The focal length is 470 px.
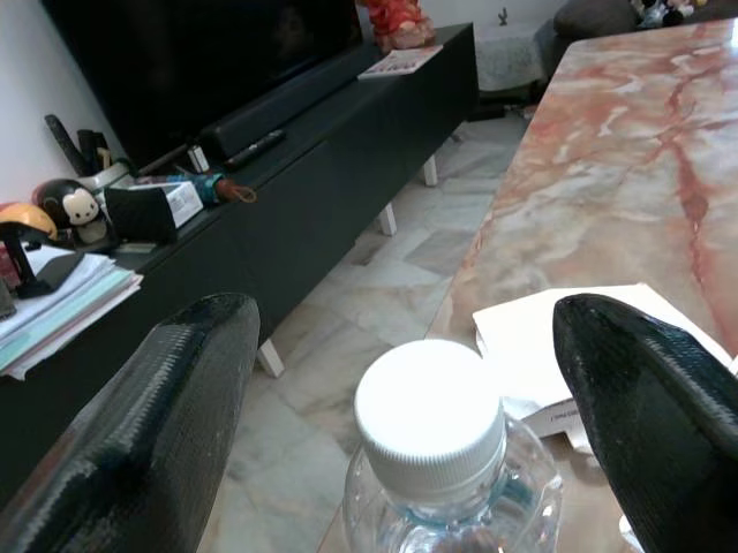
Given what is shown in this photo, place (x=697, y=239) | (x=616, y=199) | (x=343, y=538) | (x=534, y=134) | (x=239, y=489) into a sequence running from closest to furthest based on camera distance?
1. (x=343, y=538)
2. (x=697, y=239)
3. (x=616, y=199)
4. (x=534, y=134)
5. (x=239, y=489)

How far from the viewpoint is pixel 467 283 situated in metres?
0.319

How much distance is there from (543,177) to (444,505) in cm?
37.0

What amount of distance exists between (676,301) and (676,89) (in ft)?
1.139

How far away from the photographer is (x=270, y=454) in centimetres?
109.4

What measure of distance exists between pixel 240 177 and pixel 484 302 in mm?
816

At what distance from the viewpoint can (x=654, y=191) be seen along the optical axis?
1.154 ft

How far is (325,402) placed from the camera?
117.6 cm

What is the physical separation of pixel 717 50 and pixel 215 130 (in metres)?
0.914

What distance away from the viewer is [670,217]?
1.061 feet

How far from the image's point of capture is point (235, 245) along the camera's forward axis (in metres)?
0.937

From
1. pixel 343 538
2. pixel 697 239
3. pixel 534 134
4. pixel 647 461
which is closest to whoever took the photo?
pixel 647 461

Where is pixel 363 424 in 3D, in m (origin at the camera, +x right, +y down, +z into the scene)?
(-0.002, 0.028, 0.085)

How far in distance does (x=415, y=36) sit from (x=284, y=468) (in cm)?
140.4

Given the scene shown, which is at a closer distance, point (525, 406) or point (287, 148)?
point (525, 406)

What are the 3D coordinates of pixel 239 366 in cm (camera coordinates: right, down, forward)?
(-2.6, 1.8, 9.0)

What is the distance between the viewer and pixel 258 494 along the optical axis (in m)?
1.018

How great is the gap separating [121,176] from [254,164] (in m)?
0.305

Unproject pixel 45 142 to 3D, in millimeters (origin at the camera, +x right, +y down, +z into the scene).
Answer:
(-696, -276, 983)

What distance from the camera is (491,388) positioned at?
0.087 m

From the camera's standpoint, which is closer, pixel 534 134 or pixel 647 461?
pixel 647 461

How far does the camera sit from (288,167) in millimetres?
1021

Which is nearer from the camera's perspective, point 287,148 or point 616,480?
point 616,480
